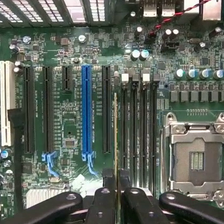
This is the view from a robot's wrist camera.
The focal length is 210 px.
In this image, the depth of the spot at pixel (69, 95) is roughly 8.7in.
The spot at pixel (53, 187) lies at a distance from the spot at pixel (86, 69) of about 5.1in.
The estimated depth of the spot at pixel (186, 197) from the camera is 4.0in.
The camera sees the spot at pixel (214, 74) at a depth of 8.6in.
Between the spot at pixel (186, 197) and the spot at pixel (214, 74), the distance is 6.3in.
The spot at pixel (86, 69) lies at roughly 8.4in from the camera.
